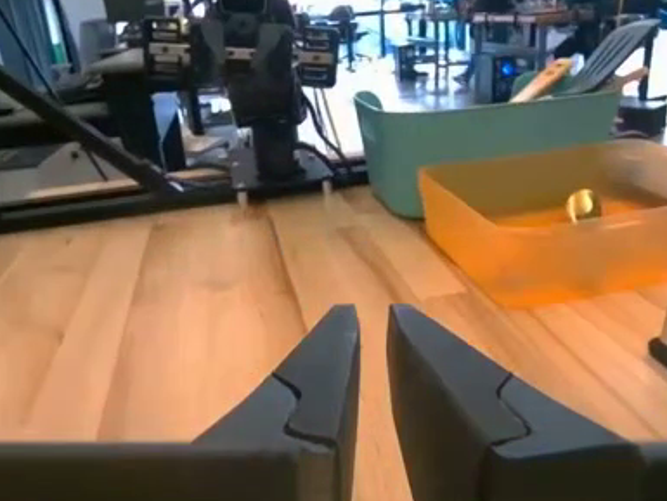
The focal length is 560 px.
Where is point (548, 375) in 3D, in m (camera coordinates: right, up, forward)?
(0.134, -0.077, 0.353)

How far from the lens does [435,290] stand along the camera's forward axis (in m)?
0.463

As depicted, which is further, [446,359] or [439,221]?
[439,221]

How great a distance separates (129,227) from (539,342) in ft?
1.537

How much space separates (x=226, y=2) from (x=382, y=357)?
36.8cm

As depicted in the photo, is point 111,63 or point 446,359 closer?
point 446,359

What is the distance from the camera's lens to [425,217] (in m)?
0.555

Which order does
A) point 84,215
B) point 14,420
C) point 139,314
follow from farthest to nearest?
point 84,215 > point 139,314 > point 14,420

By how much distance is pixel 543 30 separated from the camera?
484.9 centimetres

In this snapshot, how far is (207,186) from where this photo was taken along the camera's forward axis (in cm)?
69.5

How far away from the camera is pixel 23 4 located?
202.59 inches

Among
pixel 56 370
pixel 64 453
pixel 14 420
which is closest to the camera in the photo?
pixel 64 453

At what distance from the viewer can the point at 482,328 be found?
40.8cm

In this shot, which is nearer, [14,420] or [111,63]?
[14,420]

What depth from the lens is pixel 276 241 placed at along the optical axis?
1.899 ft

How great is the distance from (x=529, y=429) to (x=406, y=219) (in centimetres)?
55.8

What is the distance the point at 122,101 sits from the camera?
1104mm

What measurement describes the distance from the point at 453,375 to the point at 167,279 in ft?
1.545

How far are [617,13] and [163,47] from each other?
4629 millimetres

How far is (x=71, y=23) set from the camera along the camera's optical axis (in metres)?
5.453

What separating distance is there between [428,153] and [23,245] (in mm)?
460

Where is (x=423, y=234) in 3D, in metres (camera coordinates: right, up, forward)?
(0.091, 0.016, 0.570)

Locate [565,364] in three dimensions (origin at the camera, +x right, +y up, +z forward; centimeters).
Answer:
(14.9, -7.3, 36.3)
